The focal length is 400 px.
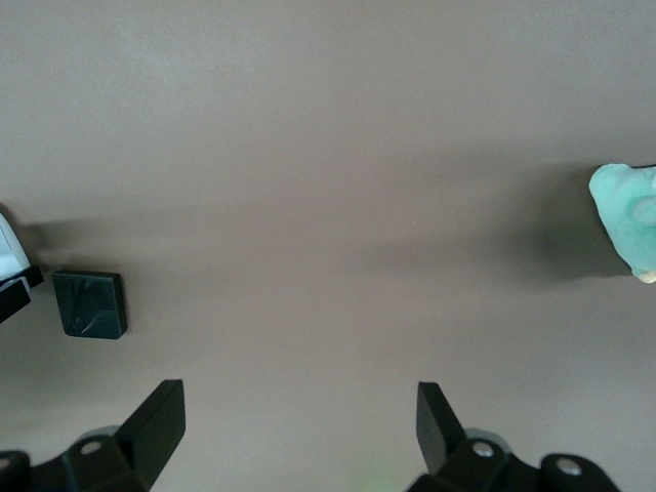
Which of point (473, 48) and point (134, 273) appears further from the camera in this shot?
point (134, 273)

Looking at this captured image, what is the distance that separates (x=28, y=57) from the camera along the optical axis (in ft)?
1.273

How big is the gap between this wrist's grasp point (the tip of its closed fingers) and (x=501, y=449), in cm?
8.3

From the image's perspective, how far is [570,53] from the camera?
1.201ft

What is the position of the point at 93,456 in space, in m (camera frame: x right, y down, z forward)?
(-0.063, 0.055, 0.104)

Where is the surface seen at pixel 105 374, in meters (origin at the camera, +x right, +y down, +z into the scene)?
(-0.300, 0.169, 0.523)

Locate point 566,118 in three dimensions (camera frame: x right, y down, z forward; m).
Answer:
(0.231, -0.127, 0.386)

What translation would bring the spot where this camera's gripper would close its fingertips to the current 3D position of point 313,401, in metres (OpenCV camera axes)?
(-0.012, 0.144, 0.361)

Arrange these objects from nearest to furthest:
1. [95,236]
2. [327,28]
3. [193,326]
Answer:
[327,28] → [95,236] → [193,326]

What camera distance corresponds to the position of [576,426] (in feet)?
1.712

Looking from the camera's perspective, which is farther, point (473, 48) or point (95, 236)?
point (95, 236)

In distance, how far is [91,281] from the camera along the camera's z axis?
17.99 inches

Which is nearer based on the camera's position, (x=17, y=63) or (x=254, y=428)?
(x=17, y=63)

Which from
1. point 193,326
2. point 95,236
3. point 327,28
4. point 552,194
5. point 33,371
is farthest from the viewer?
point 33,371

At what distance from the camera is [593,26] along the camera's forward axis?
0.358 meters

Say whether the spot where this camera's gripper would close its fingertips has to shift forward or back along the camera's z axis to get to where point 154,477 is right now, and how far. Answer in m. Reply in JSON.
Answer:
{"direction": "back", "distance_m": 0.041}

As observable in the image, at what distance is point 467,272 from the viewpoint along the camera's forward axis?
0.448 meters

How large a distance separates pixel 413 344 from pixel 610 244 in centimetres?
24.5

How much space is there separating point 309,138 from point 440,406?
0.326 metres

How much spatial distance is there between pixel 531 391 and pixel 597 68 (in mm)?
377

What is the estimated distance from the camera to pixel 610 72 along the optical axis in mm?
370

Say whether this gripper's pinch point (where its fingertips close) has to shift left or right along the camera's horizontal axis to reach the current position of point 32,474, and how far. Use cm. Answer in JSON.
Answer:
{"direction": "left", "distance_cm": 6.7}

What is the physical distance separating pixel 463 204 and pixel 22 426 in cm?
67.1

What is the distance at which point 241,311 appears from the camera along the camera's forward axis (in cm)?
48.0

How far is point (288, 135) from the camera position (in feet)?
1.326

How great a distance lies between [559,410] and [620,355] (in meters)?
0.104

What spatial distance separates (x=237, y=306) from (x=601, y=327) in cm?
43.4
